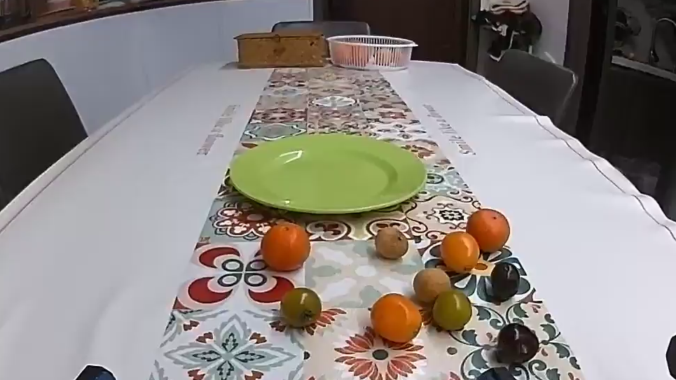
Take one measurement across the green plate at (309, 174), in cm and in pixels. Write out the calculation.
Actual span: about 21.8 cm
Edge pixels: (230, 173), (425, 173)
Apparent span = 425 - 230 = 195 px
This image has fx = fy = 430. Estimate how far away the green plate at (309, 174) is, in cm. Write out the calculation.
Depth = focal length * actual span / apparent span = 430 * 21.8 / 195 = 48.1 cm
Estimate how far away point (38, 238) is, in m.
0.41
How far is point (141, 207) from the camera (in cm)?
45.9
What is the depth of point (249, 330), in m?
0.30
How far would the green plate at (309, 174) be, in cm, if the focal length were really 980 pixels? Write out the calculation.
Depth = focal length * actual span / apparent span = 980 * 21.8 / 195 = 109.6 cm
